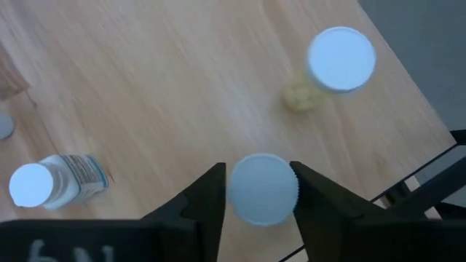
If the yellowish bottle located at (341, 60) stays put and the pale cap located at (260, 190) is nudged so they separate, which way is the pale cap located at (260, 190) nudged, left or right, as the camera sees it?
left

In image pixels, stepping by dx = x of the pale cap located at (260, 190) minus x of the yellowish bottle located at (341, 60) moves you which way, right or left?
left

